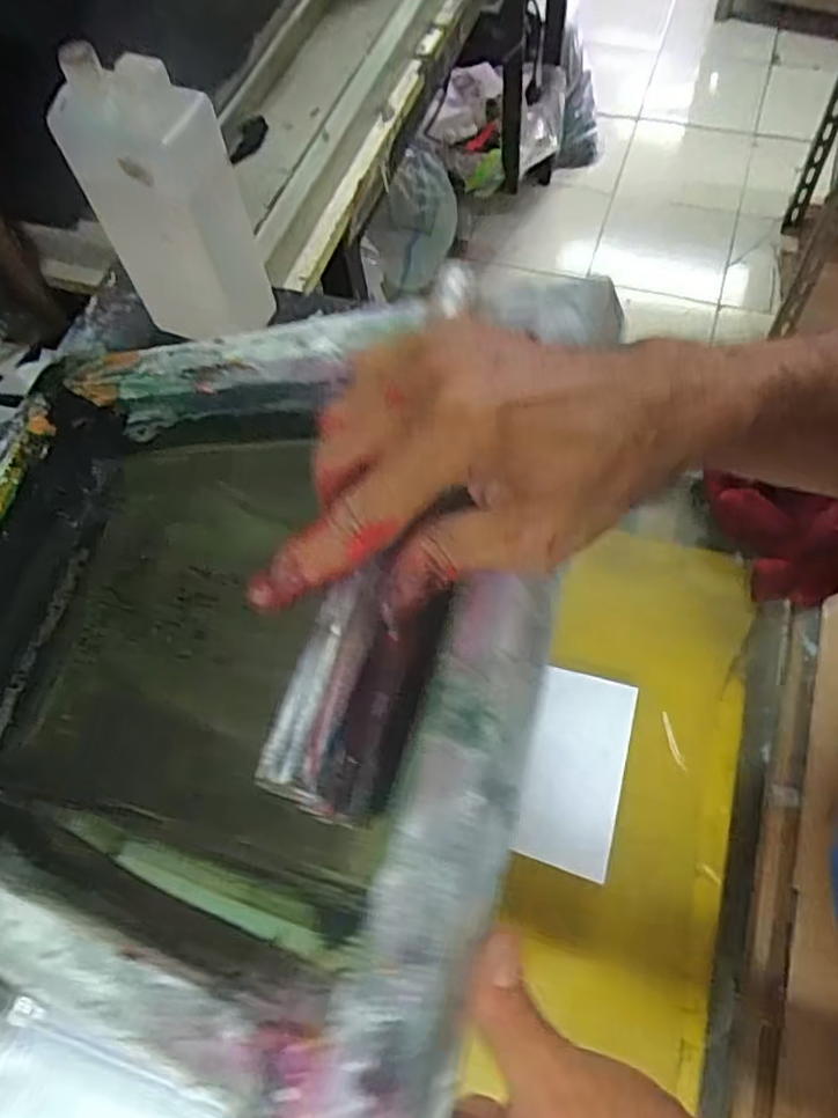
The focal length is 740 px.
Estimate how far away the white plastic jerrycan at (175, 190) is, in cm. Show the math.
Edges: (85, 43), (242, 333)
Actual size ≈ 24.1 cm
Size in pixels = √((242 − 85)² + (333 − 43)²) = 330 px
Depth = focal length × actual size ÷ size in pixels = 740 × 24.1 ÷ 330 = 54.0 cm
